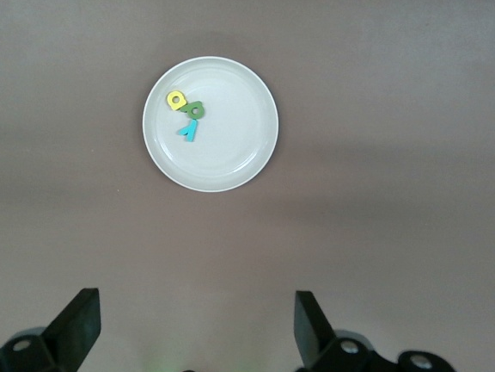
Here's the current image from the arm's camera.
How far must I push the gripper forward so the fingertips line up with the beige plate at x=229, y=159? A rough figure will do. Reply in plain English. 36 cm from the fingertips.
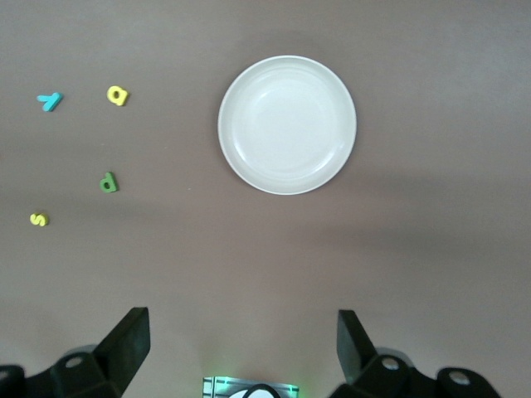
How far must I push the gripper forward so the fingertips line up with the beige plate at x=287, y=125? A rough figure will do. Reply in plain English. 33 cm from the fingertips.
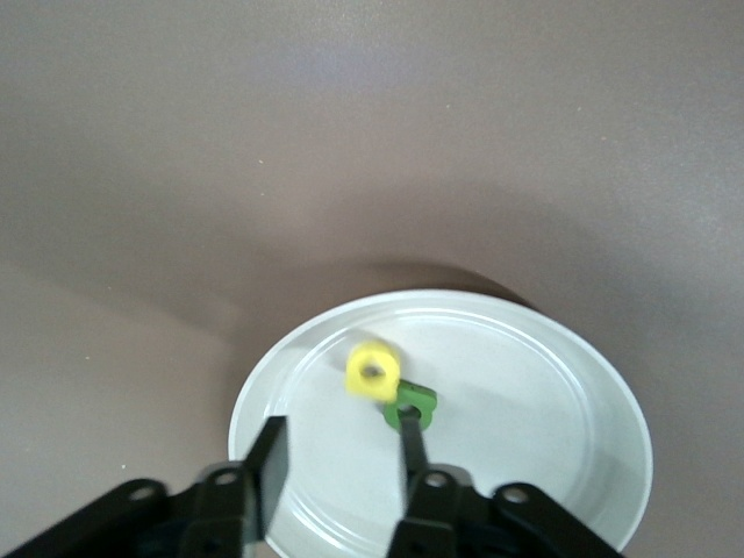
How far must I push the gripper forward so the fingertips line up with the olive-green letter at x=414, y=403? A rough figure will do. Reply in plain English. 5 cm from the fingertips.
